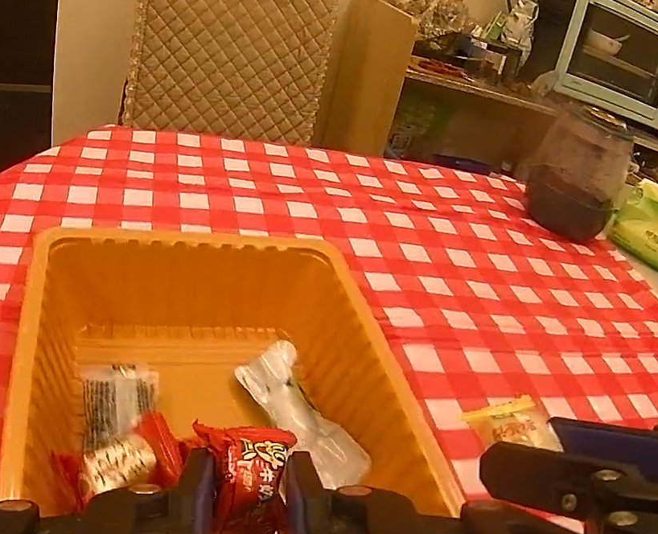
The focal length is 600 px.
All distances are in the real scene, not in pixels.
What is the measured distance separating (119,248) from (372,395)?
197mm

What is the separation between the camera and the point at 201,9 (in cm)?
118.5

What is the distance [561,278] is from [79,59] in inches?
50.54

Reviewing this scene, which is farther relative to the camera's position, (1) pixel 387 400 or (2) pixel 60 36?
(2) pixel 60 36

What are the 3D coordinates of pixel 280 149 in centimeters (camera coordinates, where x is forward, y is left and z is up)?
(77.0, 6.1, 15.4)

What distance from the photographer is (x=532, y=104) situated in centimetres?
129.9

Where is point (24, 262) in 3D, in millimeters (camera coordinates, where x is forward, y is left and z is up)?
(446, 248, 7)

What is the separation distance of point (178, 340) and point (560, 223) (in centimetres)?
55.2

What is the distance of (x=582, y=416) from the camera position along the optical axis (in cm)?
46.6

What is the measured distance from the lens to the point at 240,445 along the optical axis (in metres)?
0.139

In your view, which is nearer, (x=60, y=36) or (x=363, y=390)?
(x=363, y=390)

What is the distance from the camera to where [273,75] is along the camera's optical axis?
1299 millimetres

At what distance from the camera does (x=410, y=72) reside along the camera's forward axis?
1190 millimetres

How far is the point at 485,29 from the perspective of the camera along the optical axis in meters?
1.530

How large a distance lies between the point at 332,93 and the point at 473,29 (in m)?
0.434

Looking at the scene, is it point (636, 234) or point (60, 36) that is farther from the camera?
point (60, 36)

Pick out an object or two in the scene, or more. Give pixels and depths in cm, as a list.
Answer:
- red snack packet (249,481): 13.3 cm
- orange tray (189,260): 41.4 cm
- red checked tablecloth (470,292): 58.4 cm
- dark striped packet (117,392): 33.2 cm
- toaster oven (631,59): 138.1 cm
- dark jar (579,183): 73.2 cm

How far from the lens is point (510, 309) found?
0.575 m
